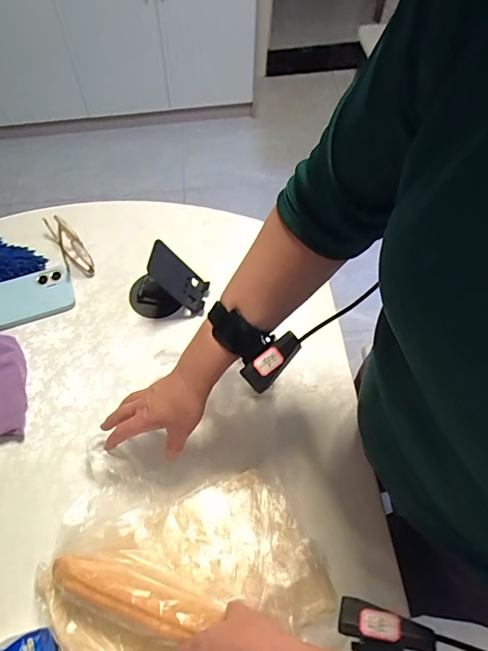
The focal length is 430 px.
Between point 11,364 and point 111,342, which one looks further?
point 111,342

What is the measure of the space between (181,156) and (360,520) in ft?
5.92

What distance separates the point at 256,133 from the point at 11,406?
6.046 ft

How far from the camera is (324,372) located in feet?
2.10

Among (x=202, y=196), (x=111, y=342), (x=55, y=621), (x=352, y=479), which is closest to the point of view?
(x=55, y=621)

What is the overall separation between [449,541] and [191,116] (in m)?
1.95

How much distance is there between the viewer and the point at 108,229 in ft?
2.58

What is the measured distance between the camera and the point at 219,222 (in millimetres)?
819

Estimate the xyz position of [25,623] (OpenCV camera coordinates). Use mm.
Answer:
(-265, 362, 462)

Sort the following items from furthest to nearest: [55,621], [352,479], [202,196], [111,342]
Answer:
[202,196] → [111,342] → [352,479] → [55,621]

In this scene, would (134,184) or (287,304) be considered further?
(134,184)

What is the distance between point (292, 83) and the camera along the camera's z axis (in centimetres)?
222.2

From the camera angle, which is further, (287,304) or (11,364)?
(11,364)

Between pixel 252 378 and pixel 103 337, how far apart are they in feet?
1.04

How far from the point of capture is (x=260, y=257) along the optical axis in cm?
44.2

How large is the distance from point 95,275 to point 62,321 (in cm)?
10.4

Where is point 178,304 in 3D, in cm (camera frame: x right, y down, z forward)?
(-10.8, -3.2, 69.7)

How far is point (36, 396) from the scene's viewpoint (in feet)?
1.99

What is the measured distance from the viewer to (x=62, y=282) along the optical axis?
0.71 m

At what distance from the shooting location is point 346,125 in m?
0.35

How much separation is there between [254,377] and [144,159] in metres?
1.81

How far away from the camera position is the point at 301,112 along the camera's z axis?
7.095ft

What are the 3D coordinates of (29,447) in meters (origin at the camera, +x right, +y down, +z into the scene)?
(-0.303, 0.171, 0.562)
